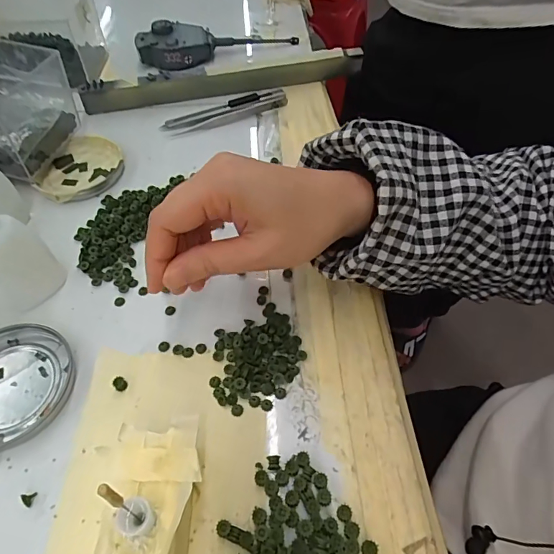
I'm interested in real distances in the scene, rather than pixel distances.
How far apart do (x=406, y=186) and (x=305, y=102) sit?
249 mm

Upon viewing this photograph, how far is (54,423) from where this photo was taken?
25.2cm

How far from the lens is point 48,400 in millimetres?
260

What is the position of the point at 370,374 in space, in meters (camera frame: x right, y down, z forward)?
(0.059, 0.061, 0.267)

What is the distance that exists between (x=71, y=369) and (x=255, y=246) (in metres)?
0.146

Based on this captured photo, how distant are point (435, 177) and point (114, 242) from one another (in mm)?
235

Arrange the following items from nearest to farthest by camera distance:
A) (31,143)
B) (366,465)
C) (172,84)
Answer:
1. (366,465)
2. (31,143)
3. (172,84)

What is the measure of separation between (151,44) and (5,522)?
0.469 meters

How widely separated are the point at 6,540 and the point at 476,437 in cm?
32.6

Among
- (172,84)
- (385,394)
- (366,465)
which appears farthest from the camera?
(172,84)

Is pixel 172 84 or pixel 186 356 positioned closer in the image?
pixel 186 356

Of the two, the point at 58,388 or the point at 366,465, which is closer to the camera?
the point at 366,465

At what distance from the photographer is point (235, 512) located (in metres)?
0.223

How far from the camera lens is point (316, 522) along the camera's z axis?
21.4 cm

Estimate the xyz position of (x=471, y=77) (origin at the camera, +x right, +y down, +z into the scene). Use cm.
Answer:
(24.2, -24.9, 53.3)

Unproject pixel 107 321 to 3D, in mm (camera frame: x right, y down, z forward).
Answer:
(-117, 31, 294)

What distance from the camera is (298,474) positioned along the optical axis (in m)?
0.229

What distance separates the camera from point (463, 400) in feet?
1.406

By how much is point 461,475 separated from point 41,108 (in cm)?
47.0

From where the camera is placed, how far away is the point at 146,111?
0.443 m

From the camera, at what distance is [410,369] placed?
3.540 feet

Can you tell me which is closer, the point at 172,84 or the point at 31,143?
the point at 31,143

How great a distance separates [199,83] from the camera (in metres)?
0.441
